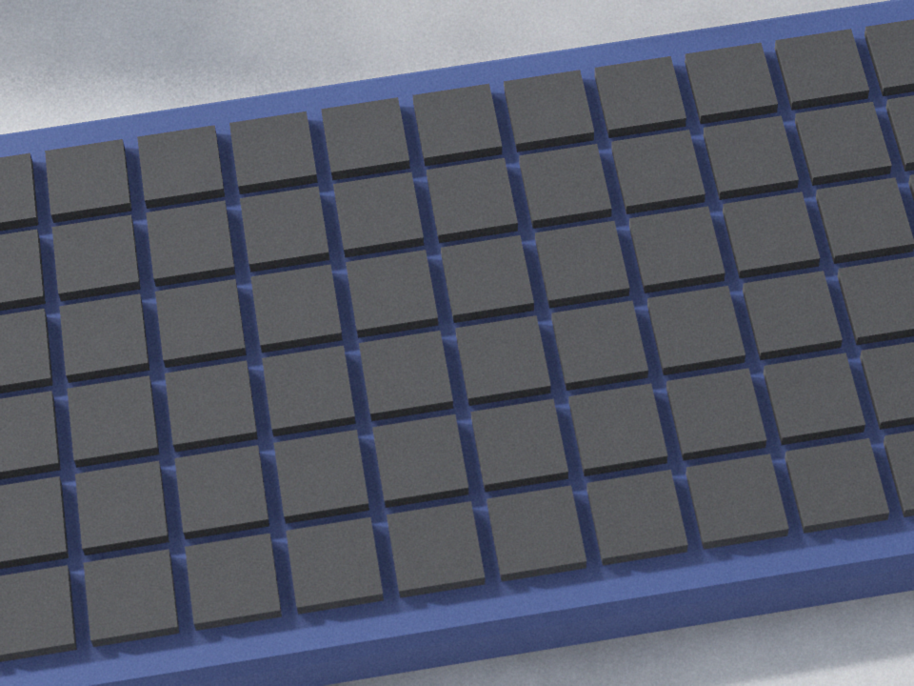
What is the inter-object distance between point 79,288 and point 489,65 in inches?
3.86

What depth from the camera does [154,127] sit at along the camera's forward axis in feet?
1.802

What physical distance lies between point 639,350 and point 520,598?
0.056 meters

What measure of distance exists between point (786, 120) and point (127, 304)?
13.9 centimetres

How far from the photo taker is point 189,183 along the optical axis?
53.8 cm

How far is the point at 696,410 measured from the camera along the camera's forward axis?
506 mm

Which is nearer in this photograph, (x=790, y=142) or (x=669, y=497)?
(x=669, y=497)

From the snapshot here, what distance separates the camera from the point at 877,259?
20.69 inches

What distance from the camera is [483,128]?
0.542 metres

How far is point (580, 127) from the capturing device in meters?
0.541

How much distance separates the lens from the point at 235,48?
22.70 inches

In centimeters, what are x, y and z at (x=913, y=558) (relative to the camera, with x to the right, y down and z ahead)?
(8.4, 4.0, 49.2)

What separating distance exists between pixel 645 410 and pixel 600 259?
0.115ft

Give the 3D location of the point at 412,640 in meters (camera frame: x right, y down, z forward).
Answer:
(-0.008, 0.055, 0.488)

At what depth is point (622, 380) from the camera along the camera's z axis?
513mm

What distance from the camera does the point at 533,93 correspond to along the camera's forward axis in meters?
0.546

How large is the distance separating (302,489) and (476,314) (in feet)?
0.166

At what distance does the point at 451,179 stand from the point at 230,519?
8.6 cm

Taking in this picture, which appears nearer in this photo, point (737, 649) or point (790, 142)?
point (737, 649)

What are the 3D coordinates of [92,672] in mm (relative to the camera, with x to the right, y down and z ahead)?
(-67, 60, 486)
